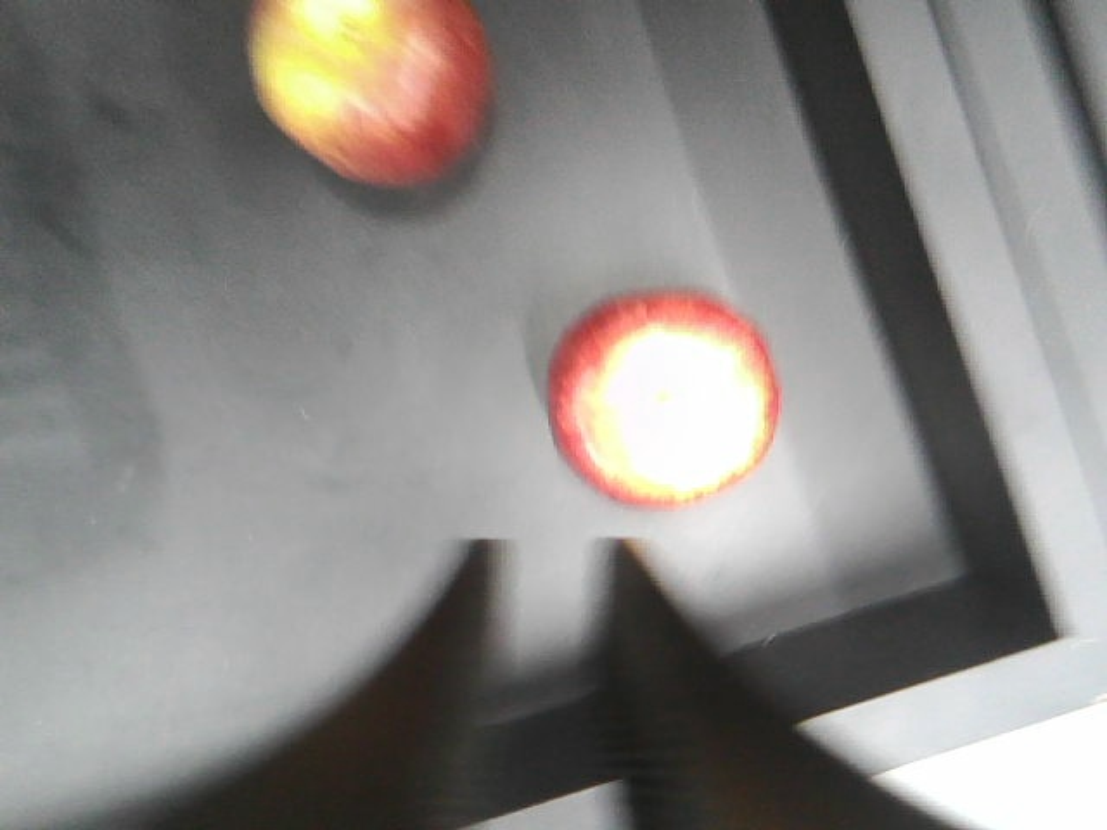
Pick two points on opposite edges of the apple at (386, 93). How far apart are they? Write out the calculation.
Physical size ≈ 7.4 cm
Endpoints: (258, 93), (490, 93)
Size in the image = 490 - 258 = 232 px
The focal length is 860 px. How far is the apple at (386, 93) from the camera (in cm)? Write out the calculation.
Depth = focal length × physical size / size in the image = 860 × 7.4 / 232 = 27.4 cm
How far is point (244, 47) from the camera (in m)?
0.34
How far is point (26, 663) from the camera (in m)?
0.36
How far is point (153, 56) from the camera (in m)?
0.34
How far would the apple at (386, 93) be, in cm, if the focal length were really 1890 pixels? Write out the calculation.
Depth = focal length × physical size / size in the image = 1890 × 7.4 / 232 = 60.3 cm
